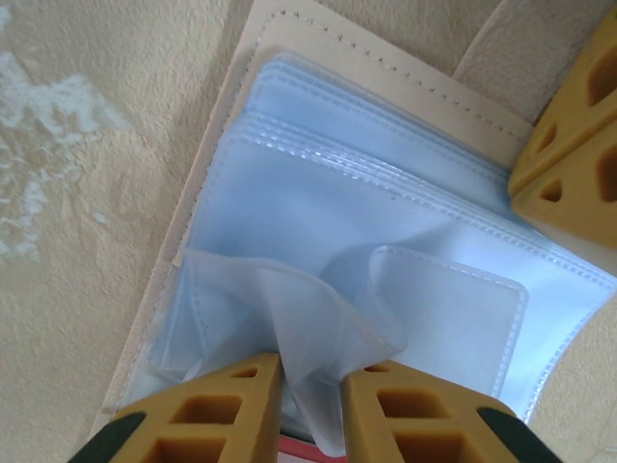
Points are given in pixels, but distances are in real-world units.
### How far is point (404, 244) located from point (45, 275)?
0.080 m

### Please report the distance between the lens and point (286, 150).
0.073 m

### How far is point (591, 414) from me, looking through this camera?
0.113 m

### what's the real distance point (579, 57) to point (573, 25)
0.010 m

